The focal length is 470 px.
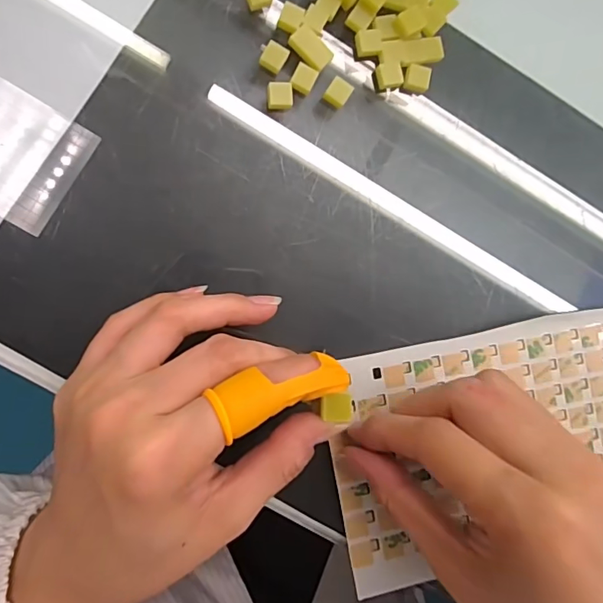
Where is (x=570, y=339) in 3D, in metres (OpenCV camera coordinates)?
(0.129, 0.017, 0.247)

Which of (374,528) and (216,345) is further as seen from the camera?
(374,528)

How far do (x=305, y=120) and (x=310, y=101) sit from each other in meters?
0.041

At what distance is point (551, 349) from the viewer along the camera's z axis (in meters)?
0.243

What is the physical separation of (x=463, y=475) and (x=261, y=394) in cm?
7.0

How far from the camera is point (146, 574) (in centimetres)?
16.2

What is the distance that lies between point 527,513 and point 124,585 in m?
0.130

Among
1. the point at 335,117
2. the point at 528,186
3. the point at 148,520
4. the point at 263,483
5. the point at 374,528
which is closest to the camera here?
the point at 148,520

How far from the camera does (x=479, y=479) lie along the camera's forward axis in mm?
161

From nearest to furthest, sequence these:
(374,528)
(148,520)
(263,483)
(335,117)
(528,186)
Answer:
(148,520) → (263,483) → (374,528) → (528,186) → (335,117)

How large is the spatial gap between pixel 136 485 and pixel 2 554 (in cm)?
9.6

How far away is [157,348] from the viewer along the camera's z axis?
169 millimetres

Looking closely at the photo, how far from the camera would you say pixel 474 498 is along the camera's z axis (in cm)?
16.1

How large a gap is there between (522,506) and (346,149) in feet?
3.134

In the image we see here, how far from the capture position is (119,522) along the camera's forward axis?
14.5cm

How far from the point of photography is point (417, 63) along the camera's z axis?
218mm

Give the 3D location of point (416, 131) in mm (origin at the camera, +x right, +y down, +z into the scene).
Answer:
(231, -352, 962)

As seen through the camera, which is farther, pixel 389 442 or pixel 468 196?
pixel 468 196

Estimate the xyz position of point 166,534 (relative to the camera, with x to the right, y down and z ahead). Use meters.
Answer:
(-0.045, 0.075, 0.156)

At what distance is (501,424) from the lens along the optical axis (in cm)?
17.6

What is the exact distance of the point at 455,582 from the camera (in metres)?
0.179

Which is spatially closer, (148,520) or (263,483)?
(148,520)

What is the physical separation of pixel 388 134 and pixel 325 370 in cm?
91.2
